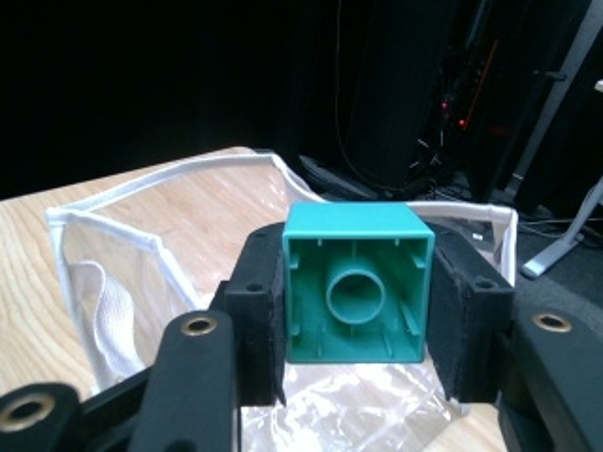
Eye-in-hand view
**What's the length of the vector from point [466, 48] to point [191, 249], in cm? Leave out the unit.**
188.2

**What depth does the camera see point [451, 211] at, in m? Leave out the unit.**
0.269

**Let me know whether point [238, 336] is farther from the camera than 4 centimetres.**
Yes.

